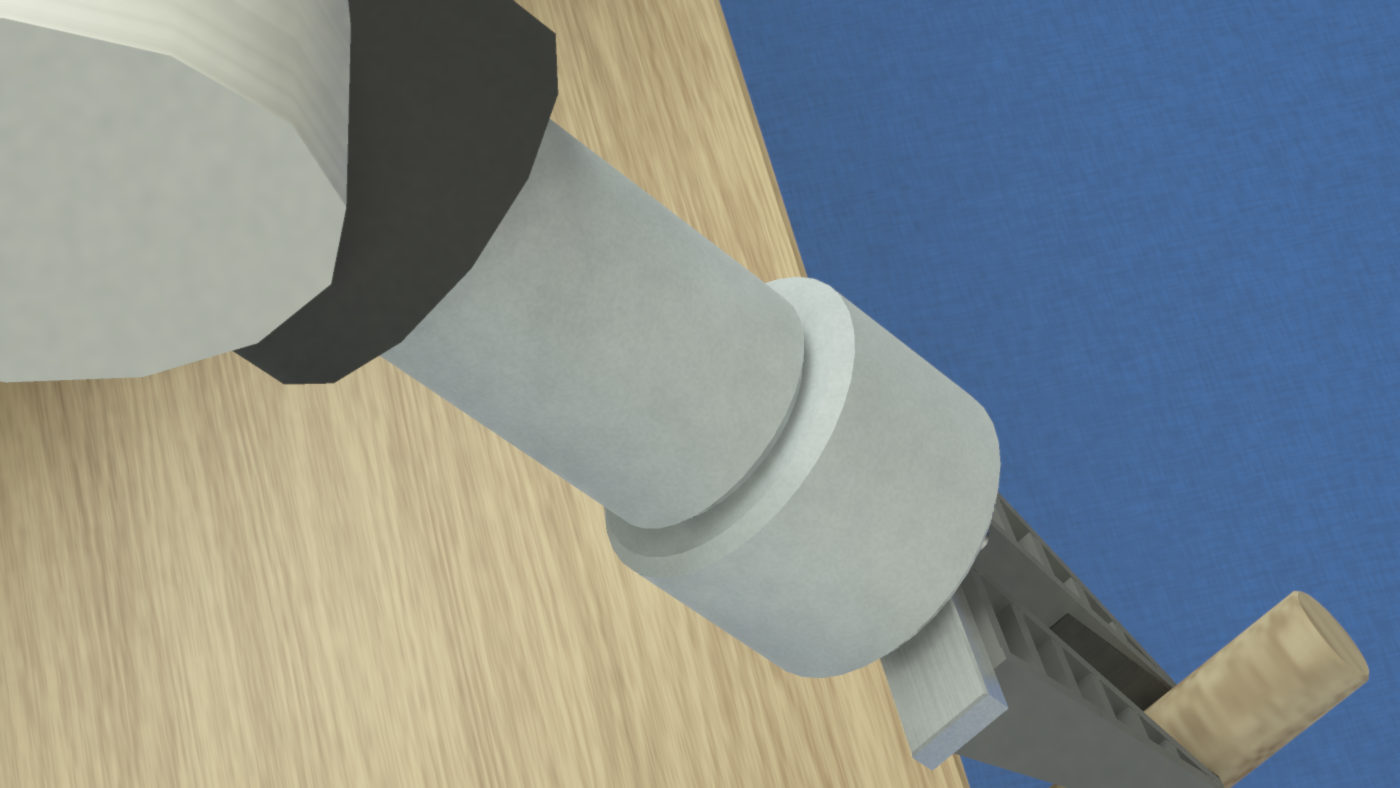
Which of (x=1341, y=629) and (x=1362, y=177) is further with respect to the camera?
(x=1362, y=177)

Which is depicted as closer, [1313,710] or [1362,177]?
[1313,710]

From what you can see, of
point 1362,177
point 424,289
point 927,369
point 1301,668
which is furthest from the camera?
point 1362,177

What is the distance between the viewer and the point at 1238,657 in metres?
0.51

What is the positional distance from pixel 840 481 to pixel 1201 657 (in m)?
1.03

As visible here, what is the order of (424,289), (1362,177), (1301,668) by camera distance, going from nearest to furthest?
(424,289) → (1301,668) → (1362,177)

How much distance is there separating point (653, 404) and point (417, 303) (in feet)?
0.16

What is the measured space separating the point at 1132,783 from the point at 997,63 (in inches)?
45.36

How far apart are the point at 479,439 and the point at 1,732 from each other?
13.5cm

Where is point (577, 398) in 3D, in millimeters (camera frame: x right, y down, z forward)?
(-19, 1, 417)

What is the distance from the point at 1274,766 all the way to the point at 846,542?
1.01 metres

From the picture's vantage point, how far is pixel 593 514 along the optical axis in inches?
26.24

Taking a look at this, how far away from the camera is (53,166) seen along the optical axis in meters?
0.35

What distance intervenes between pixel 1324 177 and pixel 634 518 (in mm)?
1195

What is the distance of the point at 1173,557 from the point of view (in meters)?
1.45

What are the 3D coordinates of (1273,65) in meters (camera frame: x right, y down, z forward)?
(0.342, -0.196, 1.605)

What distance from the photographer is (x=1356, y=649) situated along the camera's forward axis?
1.682ft

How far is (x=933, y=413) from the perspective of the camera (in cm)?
44.7

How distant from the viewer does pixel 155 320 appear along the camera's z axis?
38.2cm

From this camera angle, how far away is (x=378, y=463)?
26.49 inches

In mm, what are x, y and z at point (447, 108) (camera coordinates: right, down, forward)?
(-36, -40, 381)

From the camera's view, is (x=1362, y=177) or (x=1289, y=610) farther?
(x=1362, y=177)

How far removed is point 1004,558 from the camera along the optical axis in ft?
1.63
